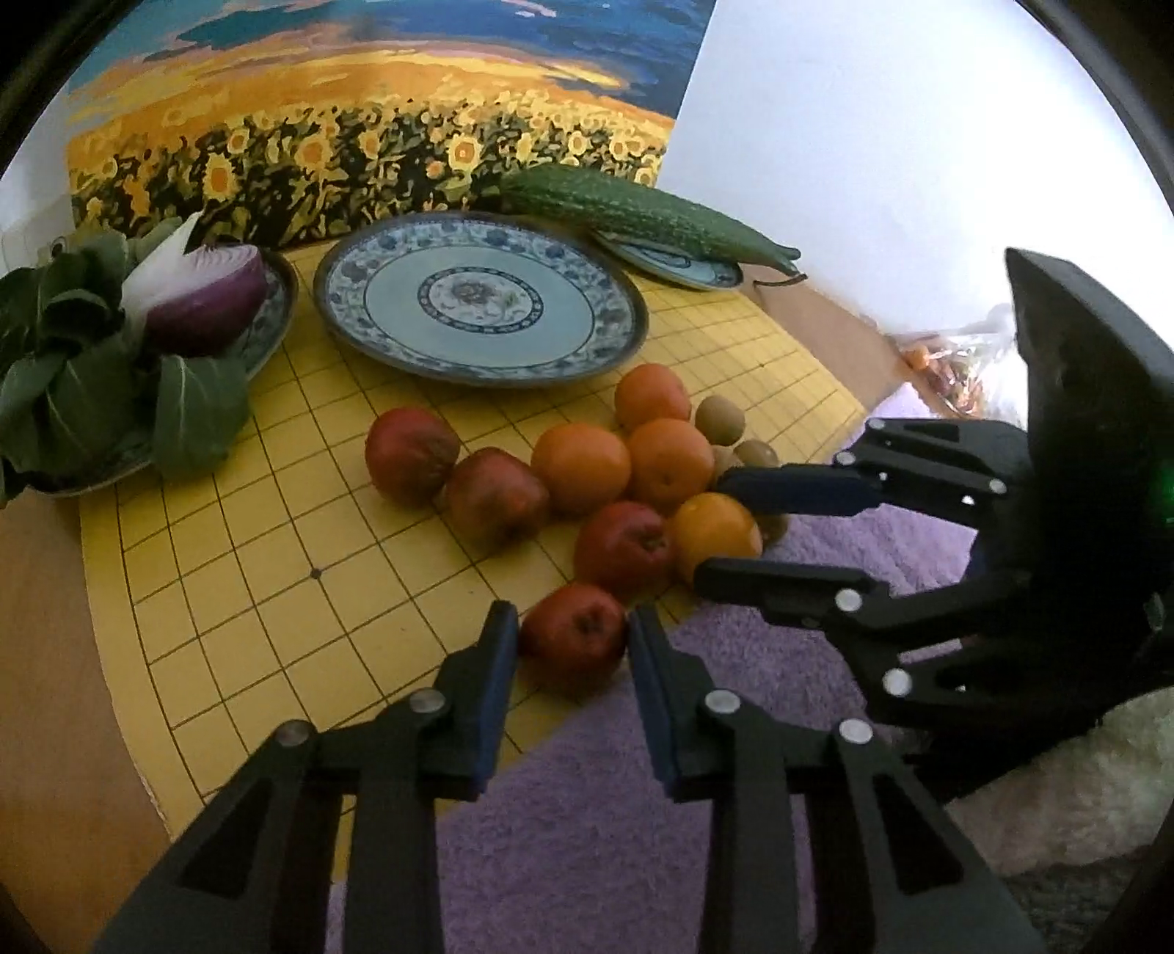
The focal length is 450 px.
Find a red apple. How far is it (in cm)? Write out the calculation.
Location: (625, 544)
Opposite edges: (582, 527), (671, 571)
Apparent size = √((671 - 582)² + (571 - 527)²) = 99 px
True size ≈ 3.1 cm
Depth = focal length × true size / apparent size = 450 × 3.1 / 99 = 14.1 cm
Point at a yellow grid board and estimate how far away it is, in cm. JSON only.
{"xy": [258, 594], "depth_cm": 11.5}
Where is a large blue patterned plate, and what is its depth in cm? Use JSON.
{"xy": [450, 296], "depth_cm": 21.5}
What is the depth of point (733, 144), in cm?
34.3
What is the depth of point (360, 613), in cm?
12.4
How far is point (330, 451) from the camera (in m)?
0.151
